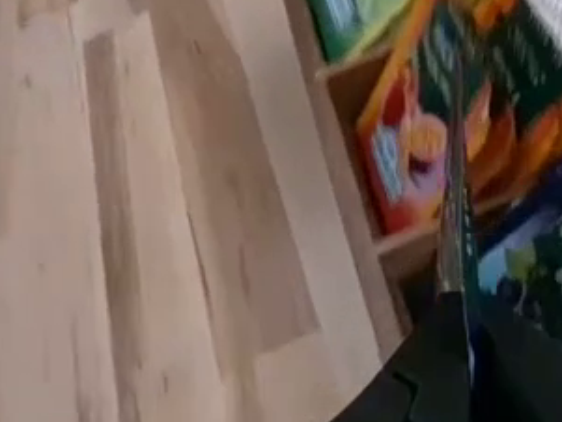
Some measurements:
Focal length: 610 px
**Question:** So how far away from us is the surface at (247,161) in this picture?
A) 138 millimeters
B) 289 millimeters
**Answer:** B

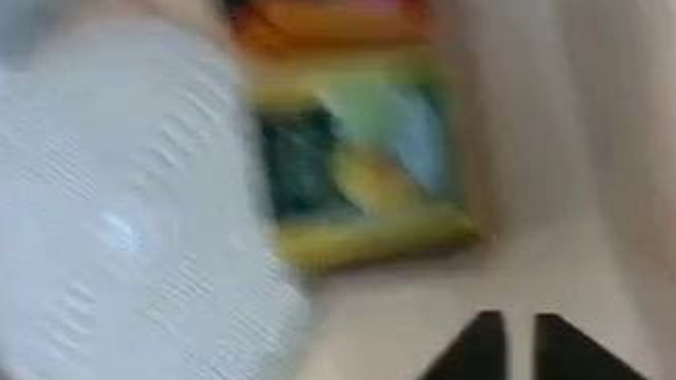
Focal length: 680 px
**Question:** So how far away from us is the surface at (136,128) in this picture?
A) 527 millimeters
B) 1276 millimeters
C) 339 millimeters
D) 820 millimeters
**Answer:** C

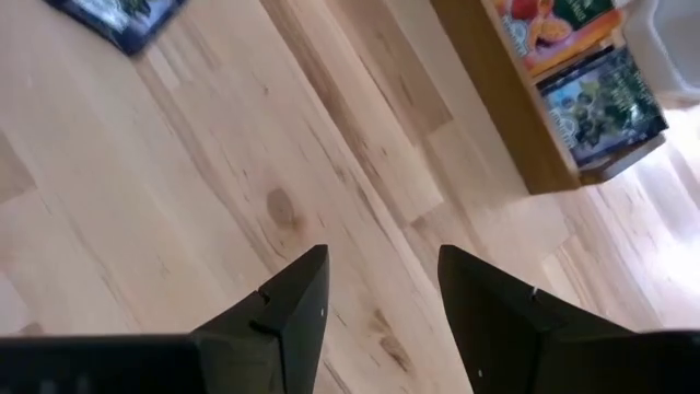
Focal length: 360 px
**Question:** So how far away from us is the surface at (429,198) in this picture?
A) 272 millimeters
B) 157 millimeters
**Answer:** A

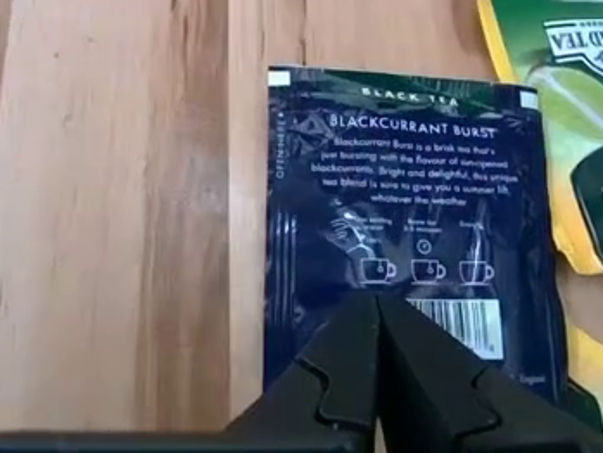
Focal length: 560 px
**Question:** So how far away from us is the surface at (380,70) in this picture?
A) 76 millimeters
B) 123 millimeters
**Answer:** B

